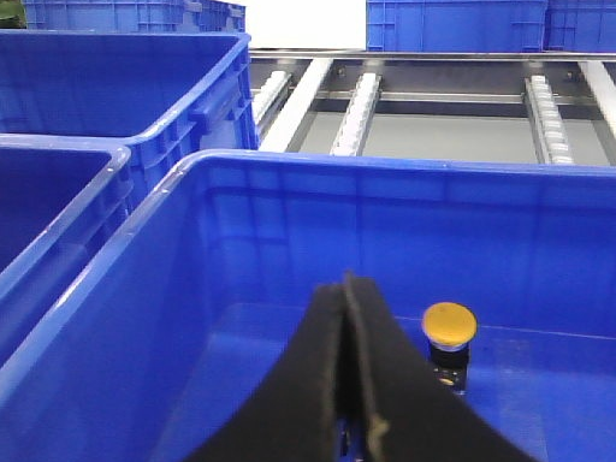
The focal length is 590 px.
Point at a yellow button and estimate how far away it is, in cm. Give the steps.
Location: (448, 321)
Opposite edges: (422, 324), (477, 324)
Span in pixels = 477 − 422 = 55 px
Physical span ≈ 3.8 cm
Distance = focal length × physical span / span in pixels = 590 × 3.8 / 55 = 40.8 cm
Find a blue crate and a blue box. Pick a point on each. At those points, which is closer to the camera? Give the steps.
Blue crate: pixel (483, 18), depth ≈ 144.3 cm
Blue box: pixel (124, 12), depth ≈ 159.0 cm
Depths: 144.3 < 159.0
Closer: blue crate
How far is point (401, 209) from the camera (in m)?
0.477
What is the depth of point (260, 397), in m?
0.076
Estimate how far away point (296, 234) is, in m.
0.508
